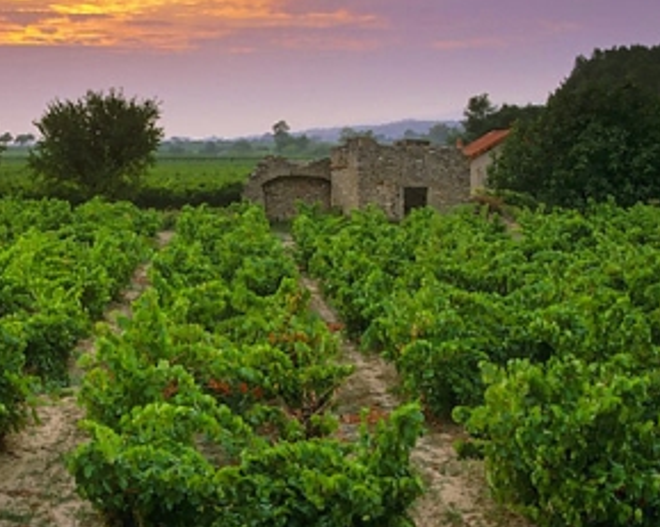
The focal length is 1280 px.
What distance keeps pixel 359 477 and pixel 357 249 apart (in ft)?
53.3

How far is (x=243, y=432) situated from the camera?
10043 mm

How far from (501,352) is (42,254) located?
1103cm

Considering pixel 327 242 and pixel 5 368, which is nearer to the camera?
pixel 5 368

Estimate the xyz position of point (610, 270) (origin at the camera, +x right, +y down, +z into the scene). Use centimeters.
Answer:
(415, 11, 1963)

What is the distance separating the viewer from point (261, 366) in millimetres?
12462

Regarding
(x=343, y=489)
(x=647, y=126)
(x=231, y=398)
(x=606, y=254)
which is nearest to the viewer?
(x=343, y=489)

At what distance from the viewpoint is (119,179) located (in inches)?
2074

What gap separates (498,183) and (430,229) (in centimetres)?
1951

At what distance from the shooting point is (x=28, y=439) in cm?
1293

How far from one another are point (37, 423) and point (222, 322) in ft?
11.0

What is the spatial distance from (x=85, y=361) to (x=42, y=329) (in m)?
2.67

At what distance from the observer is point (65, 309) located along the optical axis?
52.1 ft

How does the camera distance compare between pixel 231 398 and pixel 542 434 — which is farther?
pixel 231 398

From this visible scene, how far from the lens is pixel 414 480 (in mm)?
8474

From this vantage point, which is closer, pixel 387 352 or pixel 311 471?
pixel 311 471

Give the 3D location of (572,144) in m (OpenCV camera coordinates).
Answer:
(8.23, -4.07, 45.15)

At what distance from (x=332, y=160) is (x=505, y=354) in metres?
35.6

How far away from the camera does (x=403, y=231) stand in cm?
2899

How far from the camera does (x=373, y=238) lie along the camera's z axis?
1106 inches

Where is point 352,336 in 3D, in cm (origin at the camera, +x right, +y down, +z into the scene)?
(33, 109, 1914)

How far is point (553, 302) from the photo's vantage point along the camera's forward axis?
16.5m

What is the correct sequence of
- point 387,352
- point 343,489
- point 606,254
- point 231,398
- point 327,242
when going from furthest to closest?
point 327,242 > point 606,254 > point 387,352 > point 231,398 > point 343,489
